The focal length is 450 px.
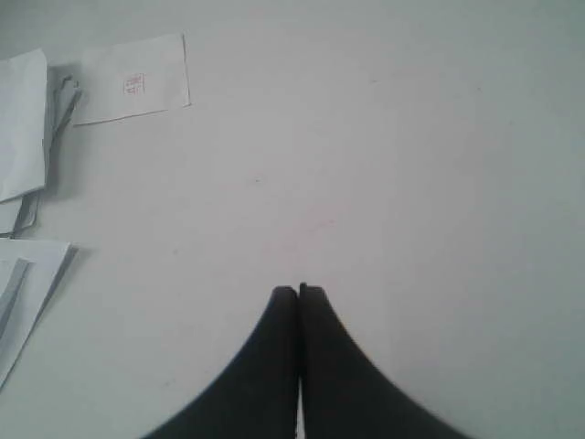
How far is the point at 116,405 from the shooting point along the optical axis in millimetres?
217

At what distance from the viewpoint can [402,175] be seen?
0.303m

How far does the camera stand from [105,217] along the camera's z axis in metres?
0.294

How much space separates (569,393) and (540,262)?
7.2 cm

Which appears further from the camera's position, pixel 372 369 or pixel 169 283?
pixel 169 283

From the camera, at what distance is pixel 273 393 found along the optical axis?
7.0cm

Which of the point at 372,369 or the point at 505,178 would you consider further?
the point at 505,178

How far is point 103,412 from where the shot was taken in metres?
0.215

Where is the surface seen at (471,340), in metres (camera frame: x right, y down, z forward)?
(0.090, 0.070, 0.226)

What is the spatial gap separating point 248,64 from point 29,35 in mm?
212

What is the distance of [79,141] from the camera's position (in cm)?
33.9

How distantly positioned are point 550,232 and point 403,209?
0.276 feet

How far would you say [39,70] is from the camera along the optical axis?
35.3 centimetres

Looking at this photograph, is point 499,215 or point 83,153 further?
point 83,153

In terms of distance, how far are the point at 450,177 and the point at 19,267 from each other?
26.9 centimetres

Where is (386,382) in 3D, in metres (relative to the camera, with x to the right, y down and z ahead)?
(0.016, 0.030, 0.075)

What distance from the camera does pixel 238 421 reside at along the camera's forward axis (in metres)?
0.062

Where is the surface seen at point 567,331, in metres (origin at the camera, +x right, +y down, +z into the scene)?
(0.137, 0.066, 0.226)

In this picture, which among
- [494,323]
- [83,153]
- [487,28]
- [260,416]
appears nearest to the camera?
[260,416]

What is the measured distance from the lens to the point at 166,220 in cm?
28.9

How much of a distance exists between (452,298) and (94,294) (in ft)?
0.650

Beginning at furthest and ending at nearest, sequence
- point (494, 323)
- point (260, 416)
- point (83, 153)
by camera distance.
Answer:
point (83, 153)
point (494, 323)
point (260, 416)

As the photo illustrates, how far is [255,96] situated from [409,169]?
0.446ft
